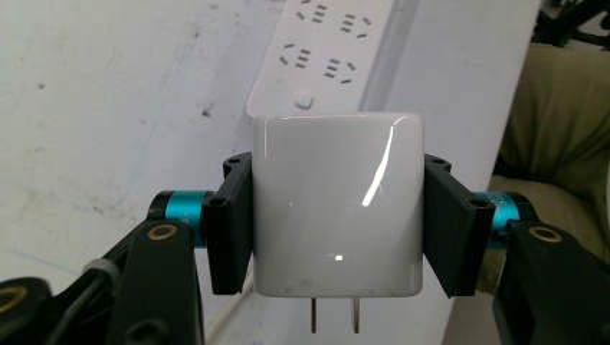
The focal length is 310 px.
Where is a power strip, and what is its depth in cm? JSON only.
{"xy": [324, 46], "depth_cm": 25.7}
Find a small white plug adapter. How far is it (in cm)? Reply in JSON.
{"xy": [337, 164], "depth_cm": 7.4}
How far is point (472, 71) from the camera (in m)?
0.285
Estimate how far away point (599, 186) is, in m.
0.390
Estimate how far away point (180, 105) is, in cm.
28.2
